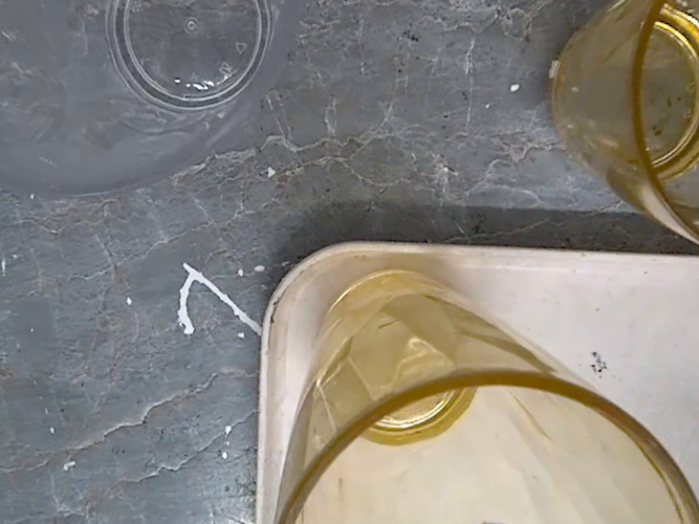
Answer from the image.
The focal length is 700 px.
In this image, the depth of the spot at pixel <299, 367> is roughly 0.271 m.
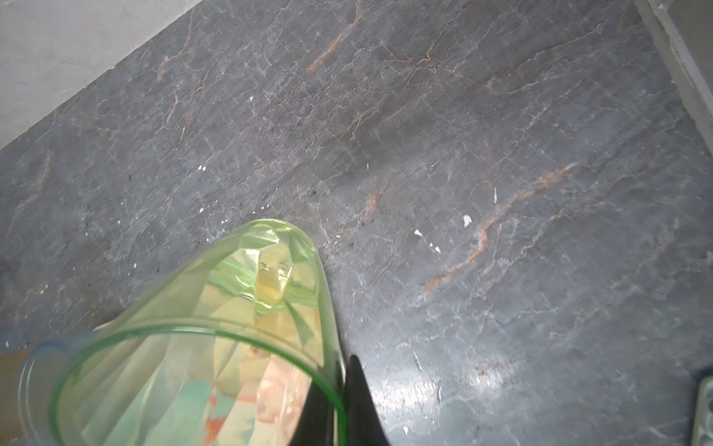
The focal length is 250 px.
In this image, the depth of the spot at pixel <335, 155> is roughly 0.286 m.
